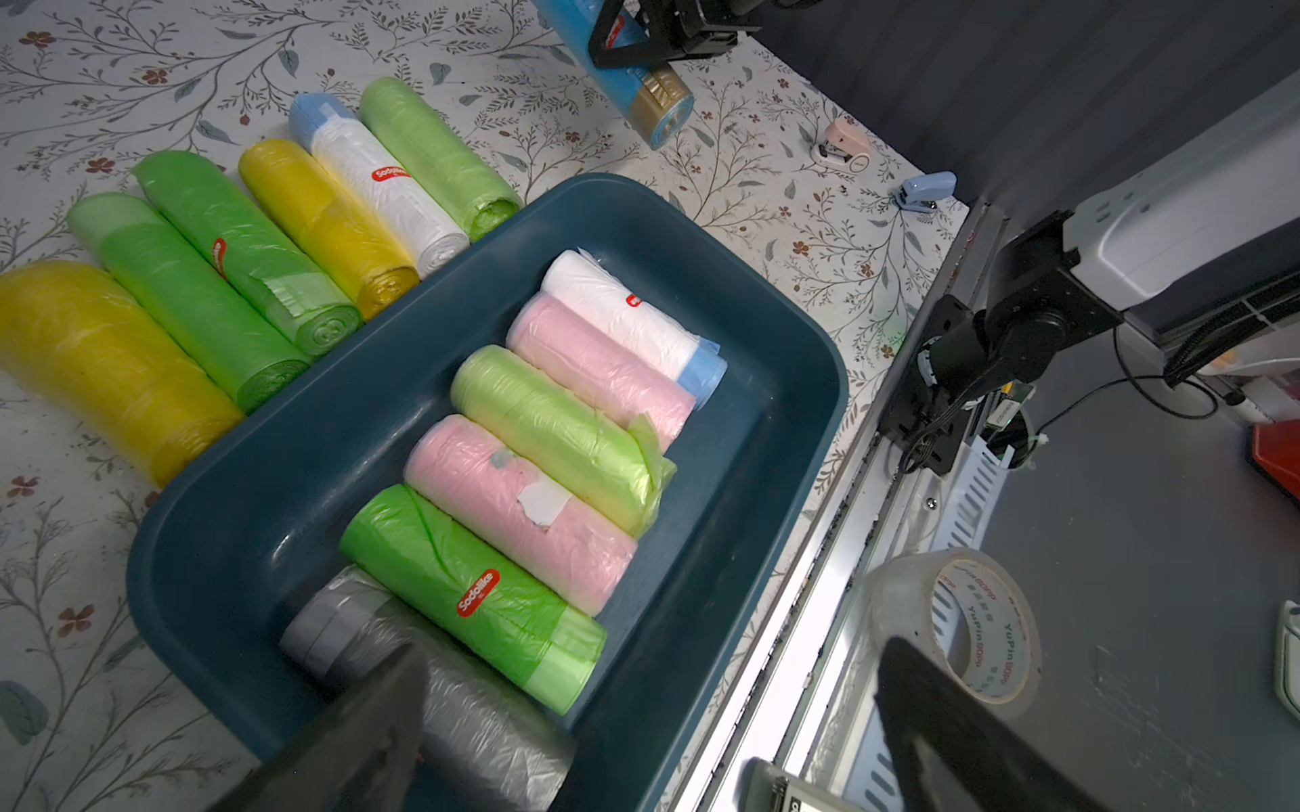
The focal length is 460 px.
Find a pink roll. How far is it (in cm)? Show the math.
Location: (552, 336)
Edges: (519, 314), (681, 428)
Size in the image = sqrt((681 - 519)**2 + (428 - 314)**2) = 198 px
Actual size ~ 12.8 cm
Distance = focal length * actual size / size in the image = 460 * 12.8 / 198 = 29.7 cm
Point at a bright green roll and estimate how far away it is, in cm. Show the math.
Location: (467, 187)
Edges: (412, 177), (456, 136)
Size in the image = sqrt((456 - 412)**2 + (177 - 136)**2) = 60 px
Actual size ~ 4.7 cm
Distance = focal length * actual size / size in the image = 460 * 4.7 / 60 = 36.0 cm
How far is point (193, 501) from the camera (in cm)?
20.1
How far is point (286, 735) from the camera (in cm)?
17.7
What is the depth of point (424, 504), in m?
0.247
